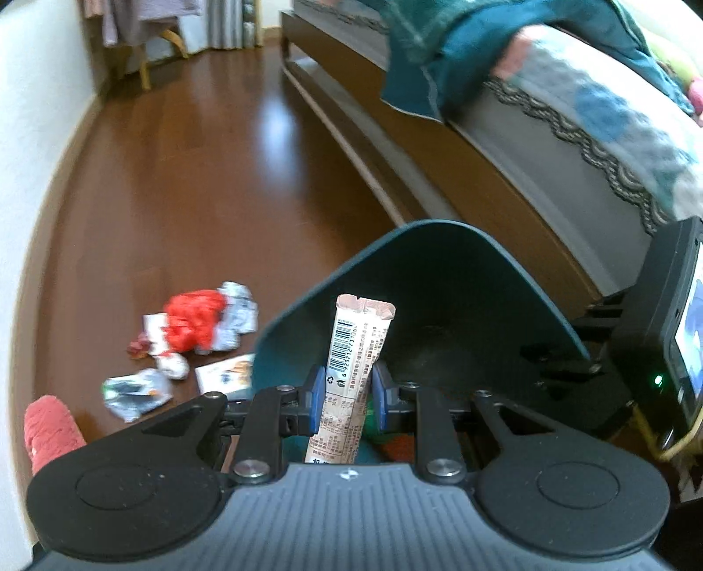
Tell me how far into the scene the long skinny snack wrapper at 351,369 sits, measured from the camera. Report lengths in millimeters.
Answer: 136 mm
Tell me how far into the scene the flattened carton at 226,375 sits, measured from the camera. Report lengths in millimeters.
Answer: 429 mm
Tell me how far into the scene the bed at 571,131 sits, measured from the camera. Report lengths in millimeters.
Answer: 252 mm
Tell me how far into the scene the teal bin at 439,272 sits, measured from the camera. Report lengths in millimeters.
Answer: 295 mm
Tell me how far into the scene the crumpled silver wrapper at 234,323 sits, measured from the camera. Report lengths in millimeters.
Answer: 493 mm
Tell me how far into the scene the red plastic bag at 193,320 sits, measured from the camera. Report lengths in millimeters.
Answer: 447 mm
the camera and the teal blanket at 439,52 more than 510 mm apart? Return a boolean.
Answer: false
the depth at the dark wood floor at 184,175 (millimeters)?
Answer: 699 mm
